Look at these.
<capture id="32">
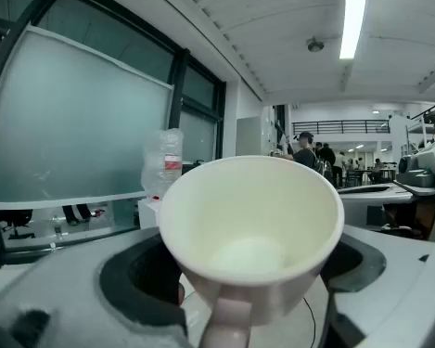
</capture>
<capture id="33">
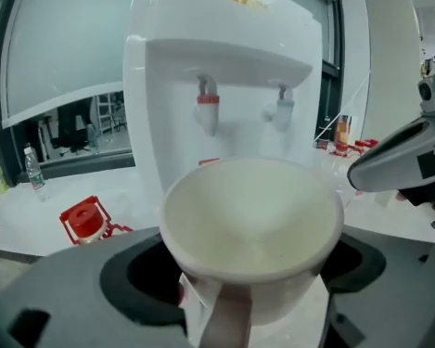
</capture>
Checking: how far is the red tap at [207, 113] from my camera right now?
The red tap at [207, 113] sits about 0.5 ft away.
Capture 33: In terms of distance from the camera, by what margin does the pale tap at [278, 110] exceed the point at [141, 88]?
Depth difference is 0.1 ft.
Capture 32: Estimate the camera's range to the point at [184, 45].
Around 4.4 ft.
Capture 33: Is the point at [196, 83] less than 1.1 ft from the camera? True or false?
true
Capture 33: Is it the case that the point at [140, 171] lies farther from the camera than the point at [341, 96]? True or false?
false
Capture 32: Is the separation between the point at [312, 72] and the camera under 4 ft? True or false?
false
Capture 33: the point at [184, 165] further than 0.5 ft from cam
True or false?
true
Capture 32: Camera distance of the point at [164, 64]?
Maybe 4.6 ft.
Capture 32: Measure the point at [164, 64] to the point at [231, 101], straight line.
Straight line: 3.7 ft.
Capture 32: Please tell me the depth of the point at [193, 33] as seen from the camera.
Around 3.8 ft.
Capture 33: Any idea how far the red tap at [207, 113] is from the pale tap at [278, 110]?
Approximately 0.3 ft.
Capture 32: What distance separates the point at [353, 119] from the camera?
I'd estimate 9.4 ft.
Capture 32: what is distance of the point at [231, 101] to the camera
I'd estimate 6.8 ft.
